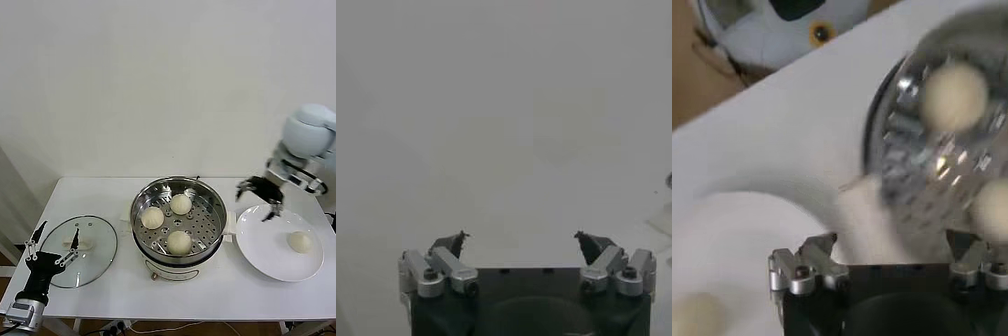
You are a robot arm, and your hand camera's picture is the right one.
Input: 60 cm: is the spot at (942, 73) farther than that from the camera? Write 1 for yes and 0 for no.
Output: 0
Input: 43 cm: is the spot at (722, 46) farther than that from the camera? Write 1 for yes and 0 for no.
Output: 1
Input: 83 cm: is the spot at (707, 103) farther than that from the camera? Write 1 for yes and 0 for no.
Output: 1
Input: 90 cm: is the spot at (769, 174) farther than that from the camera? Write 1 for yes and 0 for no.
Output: 0
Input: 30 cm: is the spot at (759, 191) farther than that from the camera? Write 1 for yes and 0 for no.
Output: 1
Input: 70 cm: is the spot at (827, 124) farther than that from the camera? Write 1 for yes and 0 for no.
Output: 0
